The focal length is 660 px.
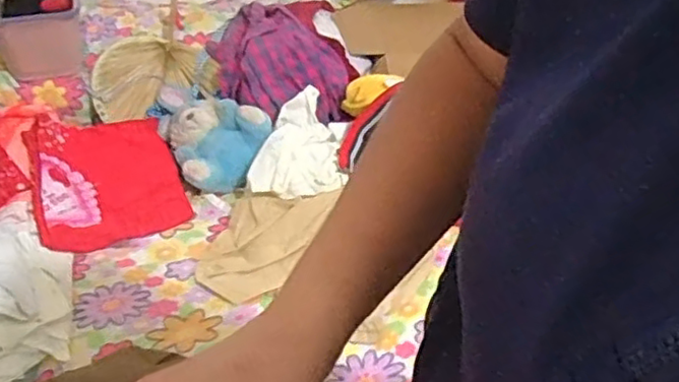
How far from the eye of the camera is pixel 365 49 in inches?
65.23

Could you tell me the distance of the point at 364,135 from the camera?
1.315 meters

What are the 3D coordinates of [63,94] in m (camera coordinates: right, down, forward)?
(-0.604, -0.210, 1.445)

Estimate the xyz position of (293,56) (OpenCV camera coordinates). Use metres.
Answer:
(-0.095, -0.278, 1.362)

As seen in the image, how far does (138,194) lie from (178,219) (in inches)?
4.05

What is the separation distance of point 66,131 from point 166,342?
1.816 feet

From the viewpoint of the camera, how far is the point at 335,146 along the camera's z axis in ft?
4.225

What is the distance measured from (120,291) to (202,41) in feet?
2.198

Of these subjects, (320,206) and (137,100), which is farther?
(137,100)

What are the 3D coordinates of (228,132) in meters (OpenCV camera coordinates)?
(-0.225, -0.118, 1.337)

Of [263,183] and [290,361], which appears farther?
[263,183]

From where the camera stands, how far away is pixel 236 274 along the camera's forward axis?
116.3cm

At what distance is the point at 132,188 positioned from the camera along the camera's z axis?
1.315 metres

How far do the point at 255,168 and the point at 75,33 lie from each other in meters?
0.538

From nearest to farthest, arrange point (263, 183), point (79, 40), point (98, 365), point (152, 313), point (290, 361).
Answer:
point (290, 361) < point (98, 365) < point (152, 313) < point (263, 183) < point (79, 40)

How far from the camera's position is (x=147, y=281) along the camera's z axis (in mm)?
1166

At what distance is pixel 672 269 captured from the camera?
246mm

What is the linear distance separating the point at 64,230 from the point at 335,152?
52.2 centimetres

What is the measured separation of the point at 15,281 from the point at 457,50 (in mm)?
933

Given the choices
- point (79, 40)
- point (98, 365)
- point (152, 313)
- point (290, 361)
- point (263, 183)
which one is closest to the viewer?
point (290, 361)

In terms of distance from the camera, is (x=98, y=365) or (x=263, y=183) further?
(x=263, y=183)

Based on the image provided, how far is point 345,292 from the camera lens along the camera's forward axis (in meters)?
0.293

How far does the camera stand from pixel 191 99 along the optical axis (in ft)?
4.686
